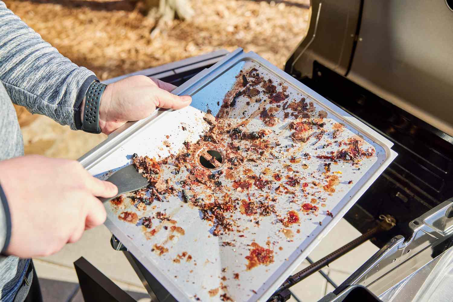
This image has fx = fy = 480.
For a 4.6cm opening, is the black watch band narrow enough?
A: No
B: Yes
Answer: B
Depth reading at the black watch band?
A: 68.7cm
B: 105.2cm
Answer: A
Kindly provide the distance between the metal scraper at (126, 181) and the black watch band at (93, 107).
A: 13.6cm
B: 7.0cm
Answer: A
